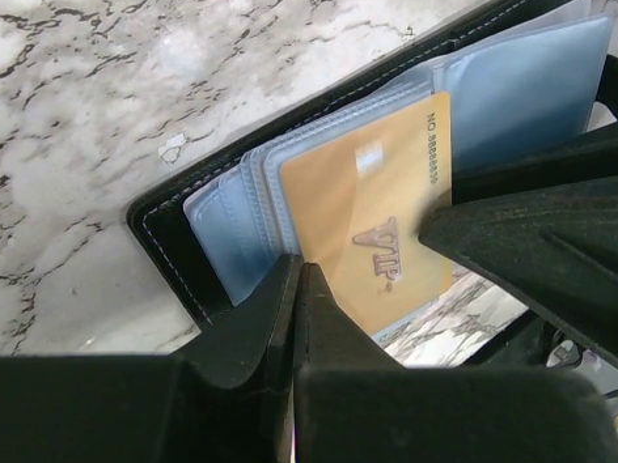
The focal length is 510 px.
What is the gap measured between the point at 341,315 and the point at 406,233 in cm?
7.2

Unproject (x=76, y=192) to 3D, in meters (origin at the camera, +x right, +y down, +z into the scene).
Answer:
(-0.051, -0.009, 0.113)

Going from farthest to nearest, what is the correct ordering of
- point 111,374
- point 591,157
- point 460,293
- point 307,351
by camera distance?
point 460,293, point 591,157, point 307,351, point 111,374

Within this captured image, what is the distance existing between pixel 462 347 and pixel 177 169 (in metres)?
0.215

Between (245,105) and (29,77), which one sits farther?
(245,105)

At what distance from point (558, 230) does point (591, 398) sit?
0.413 ft

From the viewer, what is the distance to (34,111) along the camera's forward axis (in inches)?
3.91

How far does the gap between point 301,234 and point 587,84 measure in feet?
0.362

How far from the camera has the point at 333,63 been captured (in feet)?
0.431

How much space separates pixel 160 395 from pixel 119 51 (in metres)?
0.086

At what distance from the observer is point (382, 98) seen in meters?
0.138

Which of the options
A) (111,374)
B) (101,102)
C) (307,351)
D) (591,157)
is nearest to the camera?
(111,374)

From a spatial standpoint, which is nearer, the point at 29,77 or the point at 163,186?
the point at 29,77

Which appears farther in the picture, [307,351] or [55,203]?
[55,203]

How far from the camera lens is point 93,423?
3.1 cm

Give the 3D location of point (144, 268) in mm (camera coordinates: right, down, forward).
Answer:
(-43, 10, 136)

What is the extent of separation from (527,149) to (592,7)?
0.190 feet

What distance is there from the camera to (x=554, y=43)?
0.502 feet

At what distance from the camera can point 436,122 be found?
0.145 m

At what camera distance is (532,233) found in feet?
0.488

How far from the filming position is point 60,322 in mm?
131

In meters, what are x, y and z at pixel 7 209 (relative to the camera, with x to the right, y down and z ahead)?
(-0.063, -0.005, 0.107)

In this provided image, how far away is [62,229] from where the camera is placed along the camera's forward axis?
117 mm
